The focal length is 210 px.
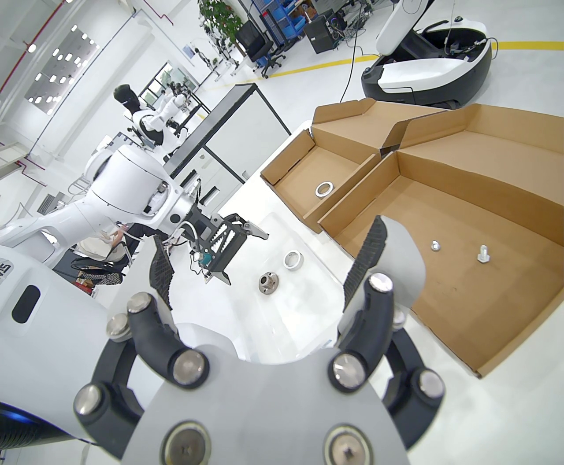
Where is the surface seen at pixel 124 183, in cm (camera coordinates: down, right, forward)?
(-5.9, -20.4, 29.0)

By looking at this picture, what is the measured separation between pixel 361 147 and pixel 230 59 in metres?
4.977

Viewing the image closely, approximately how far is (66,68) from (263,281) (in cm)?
724.0

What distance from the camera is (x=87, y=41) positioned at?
437.1 cm

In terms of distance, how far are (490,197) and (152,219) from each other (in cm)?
51.7

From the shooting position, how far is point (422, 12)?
99.1 centimetres

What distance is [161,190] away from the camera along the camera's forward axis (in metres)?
0.335

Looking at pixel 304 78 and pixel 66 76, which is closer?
pixel 304 78

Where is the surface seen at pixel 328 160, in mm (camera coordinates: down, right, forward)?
(-199, 172, 631)

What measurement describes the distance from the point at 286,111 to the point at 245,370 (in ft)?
10.620

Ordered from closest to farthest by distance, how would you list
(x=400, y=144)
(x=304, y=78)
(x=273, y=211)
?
(x=400, y=144), (x=273, y=211), (x=304, y=78)

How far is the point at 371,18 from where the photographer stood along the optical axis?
2739 millimetres

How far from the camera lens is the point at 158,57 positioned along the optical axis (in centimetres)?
484.5

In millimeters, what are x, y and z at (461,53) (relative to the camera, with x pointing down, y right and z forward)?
(-1051, 1159, 1127)

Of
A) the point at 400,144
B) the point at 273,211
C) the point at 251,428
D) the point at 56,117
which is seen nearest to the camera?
the point at 251,428

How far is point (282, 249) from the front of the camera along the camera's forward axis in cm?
55.7

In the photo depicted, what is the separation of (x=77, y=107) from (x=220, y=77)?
362.4 centimetres

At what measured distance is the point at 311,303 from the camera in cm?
42.9

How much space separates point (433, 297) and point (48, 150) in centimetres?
774.0

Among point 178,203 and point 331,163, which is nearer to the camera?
point 178,203

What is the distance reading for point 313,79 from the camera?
112.57 inches

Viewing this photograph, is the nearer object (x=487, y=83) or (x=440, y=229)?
(x=440, y=229)

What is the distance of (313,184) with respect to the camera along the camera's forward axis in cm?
61.4
